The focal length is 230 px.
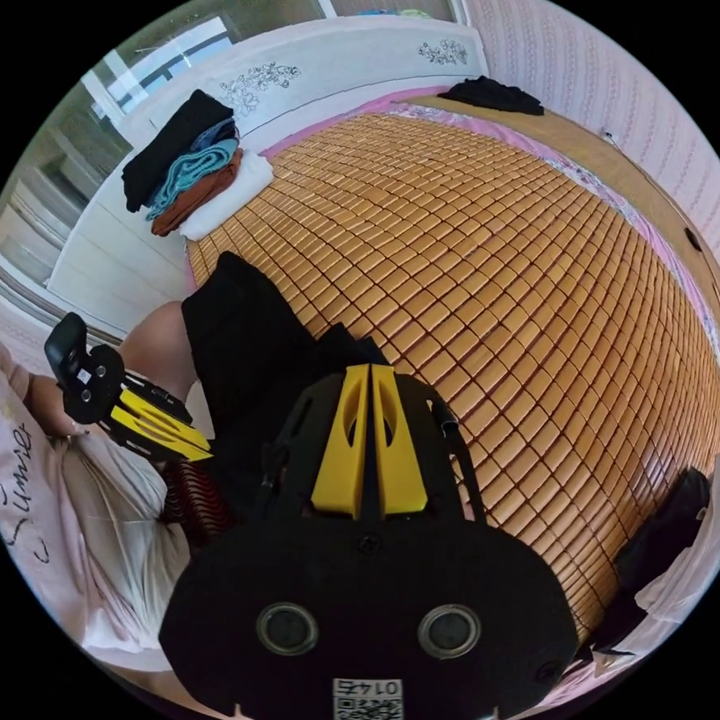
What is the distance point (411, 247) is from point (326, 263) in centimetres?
15.4

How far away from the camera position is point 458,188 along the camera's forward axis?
1.308ft

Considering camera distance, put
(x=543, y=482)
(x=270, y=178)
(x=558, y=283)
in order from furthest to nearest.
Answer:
(x=270, y=178) → (x=558, y=283) → (x=543, y=482)

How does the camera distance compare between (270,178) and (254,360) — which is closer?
(254,360)

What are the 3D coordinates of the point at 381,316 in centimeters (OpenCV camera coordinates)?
(3.2, -6.5, 33.4)

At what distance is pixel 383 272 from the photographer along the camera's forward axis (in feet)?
1.176

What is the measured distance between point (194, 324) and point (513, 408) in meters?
0.601

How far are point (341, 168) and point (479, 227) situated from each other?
43.6 cm

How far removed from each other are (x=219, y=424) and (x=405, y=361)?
1.058 feet

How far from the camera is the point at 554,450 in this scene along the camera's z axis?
8.65 inches

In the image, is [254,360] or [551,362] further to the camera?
[254,360]

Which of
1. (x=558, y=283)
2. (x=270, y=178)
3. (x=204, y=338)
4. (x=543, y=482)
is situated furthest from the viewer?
(x=270, y=178)

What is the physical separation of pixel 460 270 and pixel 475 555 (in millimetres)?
377

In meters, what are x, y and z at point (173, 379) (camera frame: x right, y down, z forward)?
(-0.433, 0.042, 0.426)

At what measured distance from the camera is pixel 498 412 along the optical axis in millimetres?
256

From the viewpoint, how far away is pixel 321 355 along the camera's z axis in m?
0.323

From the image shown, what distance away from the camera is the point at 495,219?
1.162 ft

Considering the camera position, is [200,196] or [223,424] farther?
[200,196]

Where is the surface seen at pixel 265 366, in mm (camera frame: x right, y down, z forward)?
(-150, 10, 347)

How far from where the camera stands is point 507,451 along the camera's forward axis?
9.37 inches

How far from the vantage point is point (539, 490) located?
0.209m

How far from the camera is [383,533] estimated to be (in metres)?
0.045

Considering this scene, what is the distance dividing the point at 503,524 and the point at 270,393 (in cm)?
37.1
